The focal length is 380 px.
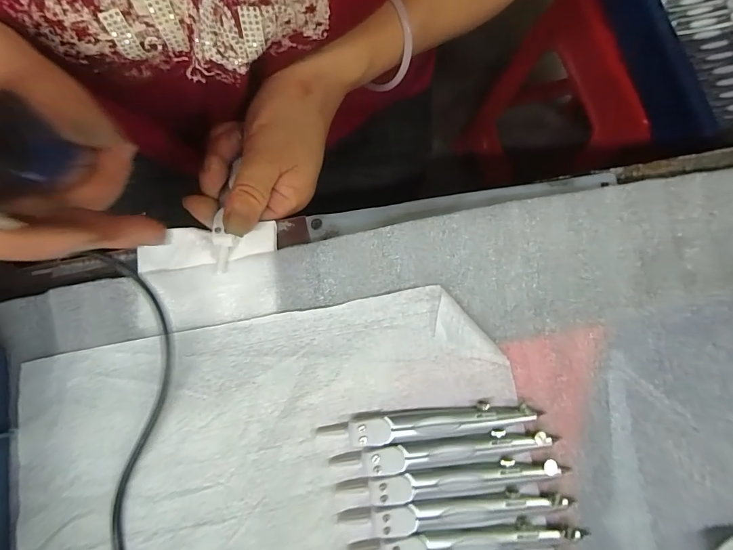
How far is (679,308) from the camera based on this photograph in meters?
0.234

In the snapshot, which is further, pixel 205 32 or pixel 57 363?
pixel 57 363

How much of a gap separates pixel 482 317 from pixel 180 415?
7.26 inches

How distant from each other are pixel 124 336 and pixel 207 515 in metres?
0.113

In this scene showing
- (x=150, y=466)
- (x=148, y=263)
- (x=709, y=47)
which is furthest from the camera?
(x=709, y=47)

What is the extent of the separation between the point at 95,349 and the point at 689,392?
13.75 inches

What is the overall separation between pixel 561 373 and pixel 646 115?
396mm

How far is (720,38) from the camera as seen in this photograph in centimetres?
42.9

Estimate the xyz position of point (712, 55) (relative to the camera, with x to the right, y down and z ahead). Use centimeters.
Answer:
(40.1, -25.5, 44.0)

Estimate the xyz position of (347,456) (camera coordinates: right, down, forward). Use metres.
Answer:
(-0.011, 0.103, 0.214)

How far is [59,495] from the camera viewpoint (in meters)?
0.210

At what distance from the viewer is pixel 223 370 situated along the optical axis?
22.6 centimetres

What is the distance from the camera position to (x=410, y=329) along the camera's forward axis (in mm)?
220

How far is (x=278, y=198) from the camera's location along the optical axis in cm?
24.4

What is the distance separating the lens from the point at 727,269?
24.4 centimetres

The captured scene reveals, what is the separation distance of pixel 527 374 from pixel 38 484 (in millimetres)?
286

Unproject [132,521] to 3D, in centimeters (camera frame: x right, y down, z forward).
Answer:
(-12.9, 13.6, 21.0)

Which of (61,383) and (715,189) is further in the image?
(715,189)

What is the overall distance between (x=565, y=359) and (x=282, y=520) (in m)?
0.185

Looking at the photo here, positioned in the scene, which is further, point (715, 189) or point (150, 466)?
point (715, 189)

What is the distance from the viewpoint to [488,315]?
0.224m

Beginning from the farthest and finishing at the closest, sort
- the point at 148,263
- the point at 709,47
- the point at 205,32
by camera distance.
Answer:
1. the point at 709,47
2. the point at 148,263
3. the point at 205,32

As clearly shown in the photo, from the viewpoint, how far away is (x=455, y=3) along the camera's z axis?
0.835ft
